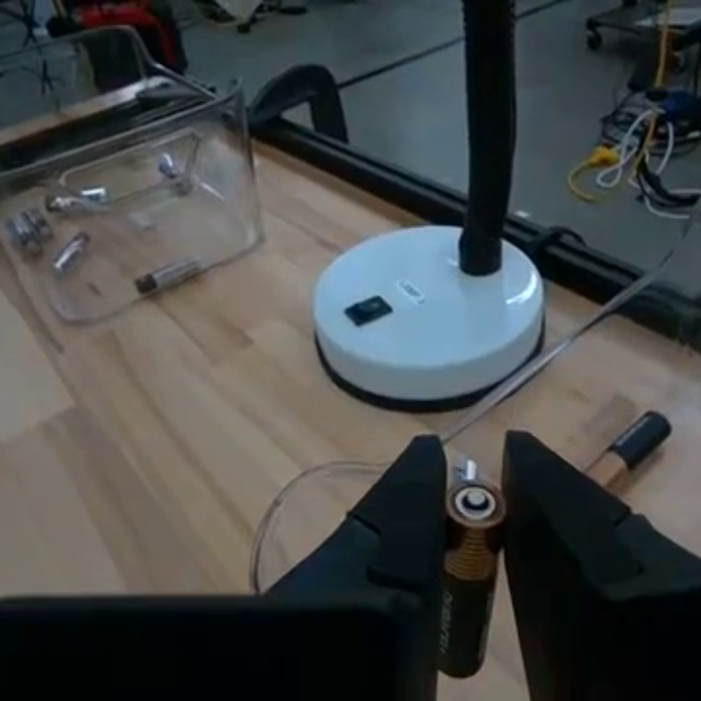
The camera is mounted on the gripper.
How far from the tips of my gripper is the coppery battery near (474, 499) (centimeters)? 1.4 cm
